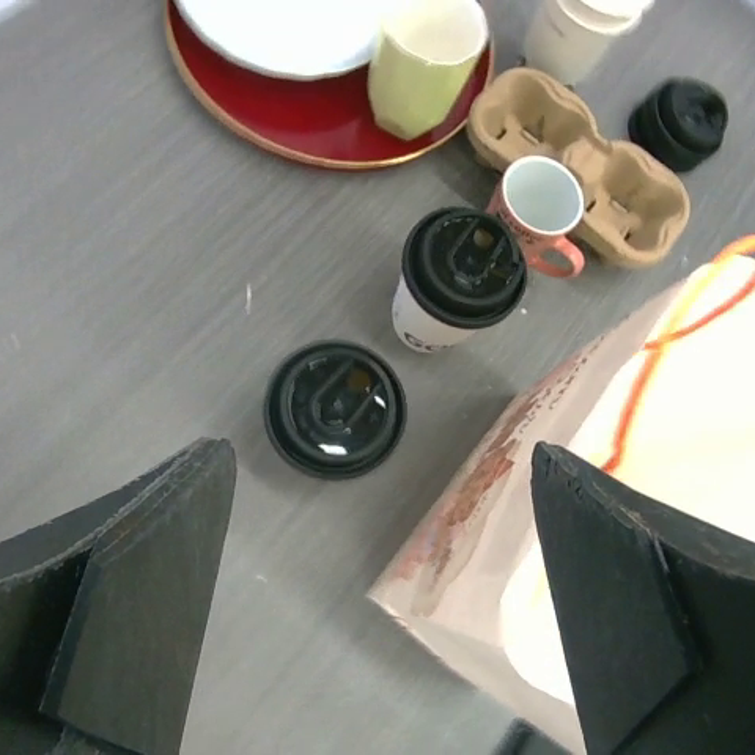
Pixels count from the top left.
required lateral move for the paper bag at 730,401: Right.
side shift to align with the lid at 335,412: Left: 1.2 inches.
